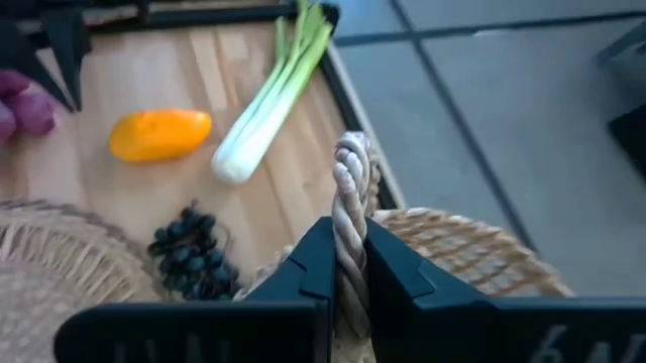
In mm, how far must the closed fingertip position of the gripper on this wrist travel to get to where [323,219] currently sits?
13

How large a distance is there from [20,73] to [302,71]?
12.64 inches

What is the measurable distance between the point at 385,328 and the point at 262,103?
1.392 feet

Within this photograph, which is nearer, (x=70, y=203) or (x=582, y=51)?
(x=70, y=203)

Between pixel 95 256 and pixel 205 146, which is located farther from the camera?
pixel 205 146

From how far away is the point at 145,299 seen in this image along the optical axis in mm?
355

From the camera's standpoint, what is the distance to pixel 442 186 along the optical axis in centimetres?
159.6

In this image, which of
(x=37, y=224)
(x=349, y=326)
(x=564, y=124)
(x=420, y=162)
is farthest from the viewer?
(x=564, y=124)

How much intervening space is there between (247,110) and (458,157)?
1473 millimetres

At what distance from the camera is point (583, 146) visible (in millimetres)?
1957

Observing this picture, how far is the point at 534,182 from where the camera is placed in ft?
5.746

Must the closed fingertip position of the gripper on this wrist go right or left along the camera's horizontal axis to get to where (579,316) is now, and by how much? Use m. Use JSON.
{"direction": "right", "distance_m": 0.018}

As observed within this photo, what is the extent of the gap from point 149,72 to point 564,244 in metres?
1.944

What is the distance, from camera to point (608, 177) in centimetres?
190.4

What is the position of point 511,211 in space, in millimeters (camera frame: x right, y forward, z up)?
(954, 1640, -148)

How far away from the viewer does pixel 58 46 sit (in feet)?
0.929

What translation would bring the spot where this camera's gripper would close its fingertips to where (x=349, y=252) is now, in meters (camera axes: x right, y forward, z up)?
(-0.003, -0.022, 0.000)

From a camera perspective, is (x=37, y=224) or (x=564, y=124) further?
(x=564, y=124)

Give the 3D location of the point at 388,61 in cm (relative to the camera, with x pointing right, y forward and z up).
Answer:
(37.3, 182.7, 67.2)

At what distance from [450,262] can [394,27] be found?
1.956 metres

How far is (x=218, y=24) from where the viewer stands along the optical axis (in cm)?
52.4

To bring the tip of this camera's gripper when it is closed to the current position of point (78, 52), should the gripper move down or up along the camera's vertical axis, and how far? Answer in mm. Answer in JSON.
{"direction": "up", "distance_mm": 134}

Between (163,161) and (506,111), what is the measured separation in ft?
6.578

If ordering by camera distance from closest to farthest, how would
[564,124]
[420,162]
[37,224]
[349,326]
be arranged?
[349,326]
[37,224]
[420,162]
[564,124]

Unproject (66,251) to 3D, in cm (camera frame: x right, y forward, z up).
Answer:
(-27.7, 35.4, -7.6)

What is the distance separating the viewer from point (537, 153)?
184.1 cm

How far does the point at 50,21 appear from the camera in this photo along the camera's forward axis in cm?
28.1
